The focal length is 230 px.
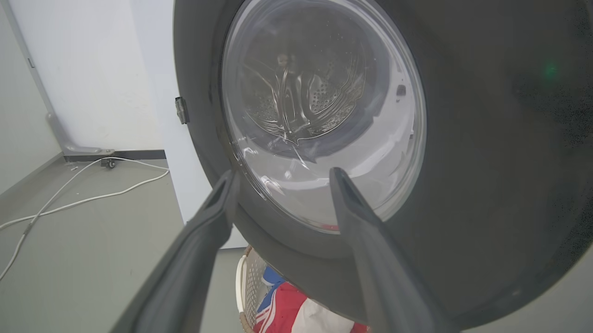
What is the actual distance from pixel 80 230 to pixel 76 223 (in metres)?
0.05

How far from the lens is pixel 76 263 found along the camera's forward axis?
61.8 centimetres

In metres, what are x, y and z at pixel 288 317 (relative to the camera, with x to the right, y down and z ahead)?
(-0.009, 0.301, 0.425)

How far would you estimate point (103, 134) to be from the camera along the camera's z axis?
1009mm

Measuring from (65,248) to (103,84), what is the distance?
62.6cm

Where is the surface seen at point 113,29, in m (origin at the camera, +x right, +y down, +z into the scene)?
(-0.654, -0.476, 0.800)

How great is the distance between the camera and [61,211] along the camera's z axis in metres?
0.79

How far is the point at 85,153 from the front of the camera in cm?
100.1

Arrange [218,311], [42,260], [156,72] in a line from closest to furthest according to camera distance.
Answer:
1. [156,72]
2. [218,311]
3. [42,260]

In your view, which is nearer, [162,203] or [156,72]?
[156,72]

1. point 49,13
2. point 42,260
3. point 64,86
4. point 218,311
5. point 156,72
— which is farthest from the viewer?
point 64,86

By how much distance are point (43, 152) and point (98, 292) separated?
734mm

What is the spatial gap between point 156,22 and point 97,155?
958mm

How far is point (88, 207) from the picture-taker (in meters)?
0.81

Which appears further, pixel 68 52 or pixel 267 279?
pixel 68 52

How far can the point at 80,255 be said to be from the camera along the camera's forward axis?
643mm

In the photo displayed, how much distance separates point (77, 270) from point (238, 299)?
1.799 feet

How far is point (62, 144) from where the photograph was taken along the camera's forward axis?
97.6 cm

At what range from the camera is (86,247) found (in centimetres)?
66.7

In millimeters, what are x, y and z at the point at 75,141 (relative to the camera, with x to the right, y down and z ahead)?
(-994, -81, 1006)

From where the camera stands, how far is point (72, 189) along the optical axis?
0.89 m

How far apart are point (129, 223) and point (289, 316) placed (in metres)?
0.65
